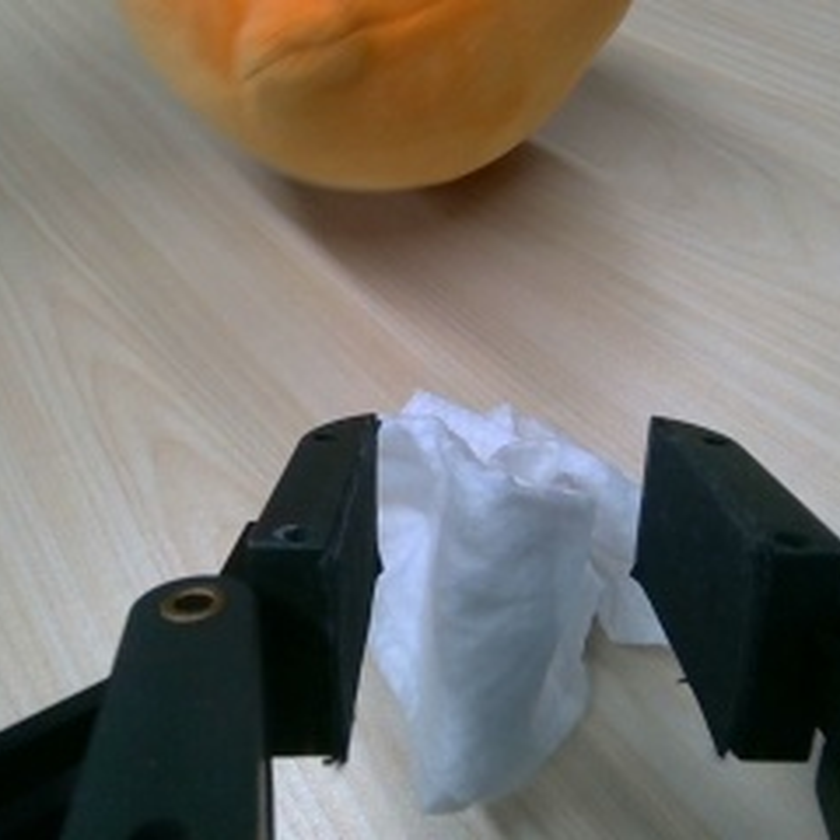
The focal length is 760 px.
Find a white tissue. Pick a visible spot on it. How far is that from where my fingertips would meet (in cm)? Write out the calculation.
Where the fingertips would meet: pixel (496, 464), depth ≈ 11.2 cm
White tissue: pixel (505, 509), depth ≈ 12.0 cm
Ahead = object depth - fingertip depth = 12.0 - 11.2 = 0.8 cm
Right of the fingertips ≈ 0.2 cm
Down from the fingertips ≈ 0.8 cm
Total distance = sqrt(ahead^2 + right^2 + down^2) = sqrt(0.8^2 + 0.2^2 + 0.8^2) = 1.1 cm
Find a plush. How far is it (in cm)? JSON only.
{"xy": [372, 96], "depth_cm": 17.9}
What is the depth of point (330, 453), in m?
0.095
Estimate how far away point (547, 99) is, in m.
0.202
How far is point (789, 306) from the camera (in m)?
0.199
